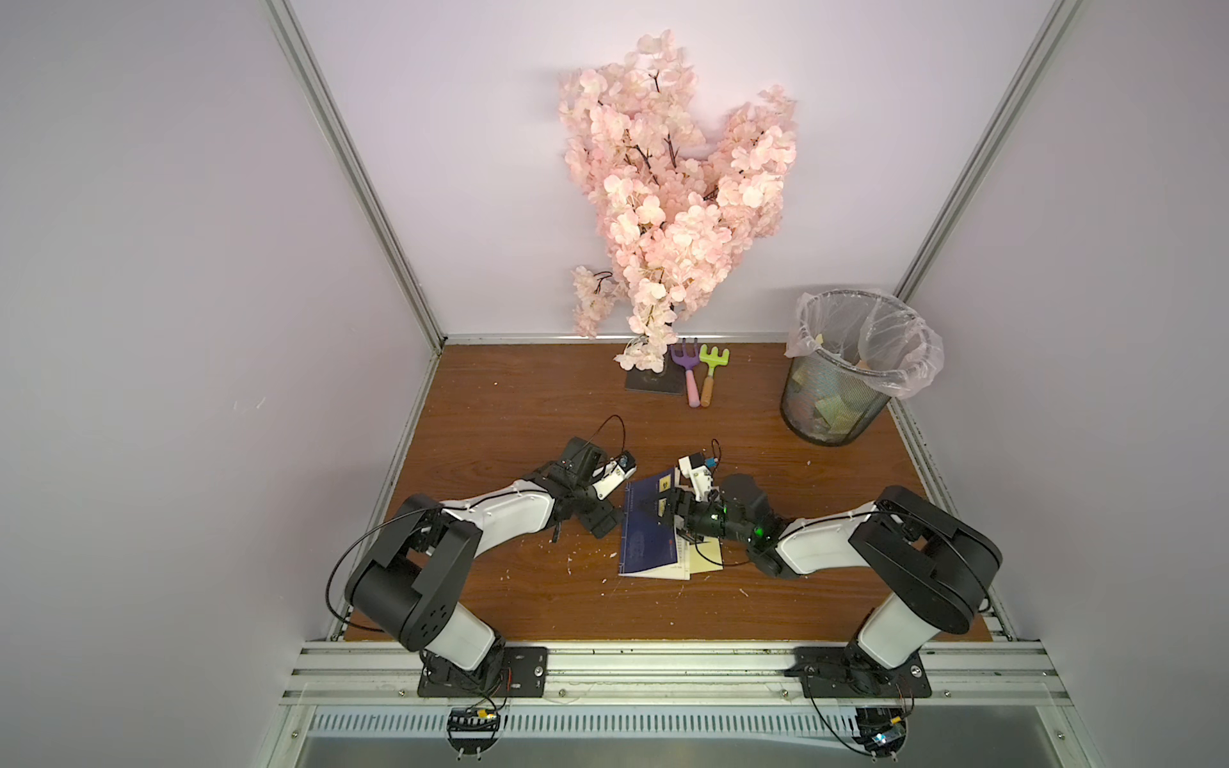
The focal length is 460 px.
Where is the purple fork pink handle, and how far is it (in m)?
(686, 360), 1.184 m
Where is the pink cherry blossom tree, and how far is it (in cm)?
(664, 220), 67.4 cm
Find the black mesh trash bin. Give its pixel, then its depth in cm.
(851, 353), 103.3 cm
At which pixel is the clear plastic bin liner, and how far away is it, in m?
(874, 337), 0.957 m
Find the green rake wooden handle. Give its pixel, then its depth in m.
(712, 358), 1.184 m
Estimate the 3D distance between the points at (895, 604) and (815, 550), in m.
0.102
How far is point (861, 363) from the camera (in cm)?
103.0
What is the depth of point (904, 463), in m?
1.001
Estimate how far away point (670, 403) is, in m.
1.102
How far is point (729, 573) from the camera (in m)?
0.858
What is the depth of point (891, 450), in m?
1.039
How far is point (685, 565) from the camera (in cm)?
85.2
